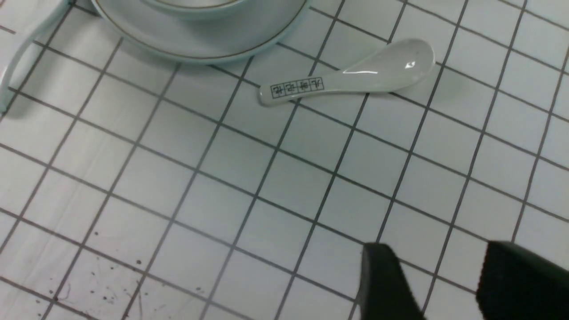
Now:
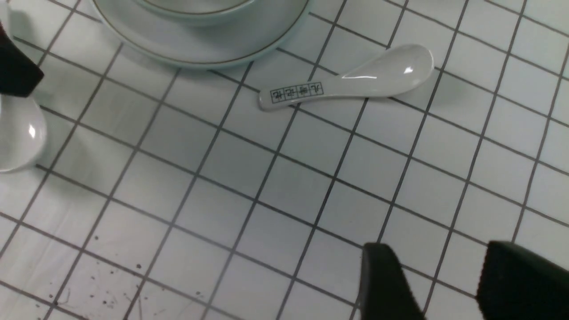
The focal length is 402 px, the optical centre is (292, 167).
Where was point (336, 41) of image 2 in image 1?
[337, 35]
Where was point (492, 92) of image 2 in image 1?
[494, 87]
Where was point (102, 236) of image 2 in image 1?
[102, 231]
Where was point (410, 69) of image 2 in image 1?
[412, 64]
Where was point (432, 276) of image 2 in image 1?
[432, 272]
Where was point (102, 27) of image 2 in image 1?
[102, 22]
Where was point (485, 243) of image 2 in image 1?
[485, 239]
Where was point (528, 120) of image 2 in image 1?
[529, 116]
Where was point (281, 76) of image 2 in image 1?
[281, 71]
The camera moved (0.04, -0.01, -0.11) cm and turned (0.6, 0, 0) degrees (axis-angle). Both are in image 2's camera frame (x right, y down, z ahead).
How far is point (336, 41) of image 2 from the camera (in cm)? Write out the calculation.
Match in image 1: (337, 35)
Lens distortion: small
Corrected for the turn = (337, 35) rotated by (-0.6, 0, 0) degrees = (337, 40)
Shift in x = 337 - 336 = 1 px, too small to triangulate
Depth ≈ 33.3 cm
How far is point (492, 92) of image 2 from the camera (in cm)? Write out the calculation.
Match in image 1: (494, 87)
Lens distortion: small
Corrected for the turn = (494, 87) rotated by (-0.6, 0, 0) degrees = (494, 91)
Shift in x = 494 - 492 = 2 px, too small to triangulate
Depth ≈ 33.6 cm
